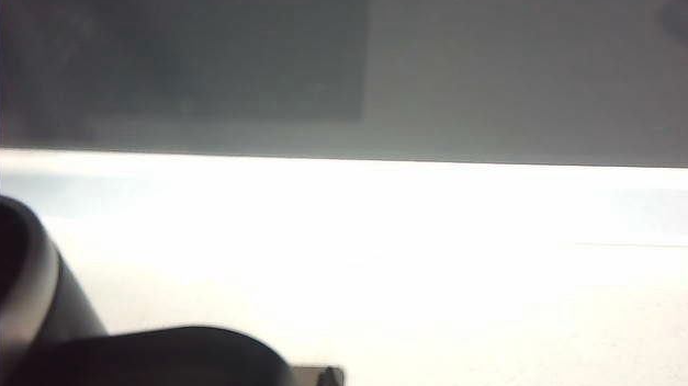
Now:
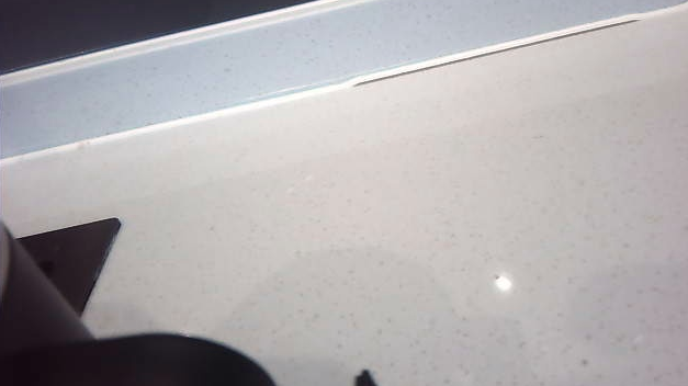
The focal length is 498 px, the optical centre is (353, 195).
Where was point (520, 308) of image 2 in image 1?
out of view
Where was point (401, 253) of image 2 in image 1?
out of view
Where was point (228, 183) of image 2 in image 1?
[447, 353]
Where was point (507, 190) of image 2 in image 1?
out of view
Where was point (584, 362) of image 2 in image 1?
out of view
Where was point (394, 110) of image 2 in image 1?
[599, 298]
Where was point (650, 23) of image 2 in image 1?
out of view
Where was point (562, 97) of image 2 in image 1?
out of view
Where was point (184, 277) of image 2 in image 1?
out of view
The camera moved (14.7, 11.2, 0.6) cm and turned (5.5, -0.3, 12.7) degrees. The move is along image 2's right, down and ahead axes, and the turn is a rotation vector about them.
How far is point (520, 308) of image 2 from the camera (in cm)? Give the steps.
Match in image 1: out of view, so can't triangulate
Depth ≈ 17.4 cm
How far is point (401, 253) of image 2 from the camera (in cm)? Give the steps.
Match in image 1: out of view, so can't triangulate
Depth ≈ 20.7 cm
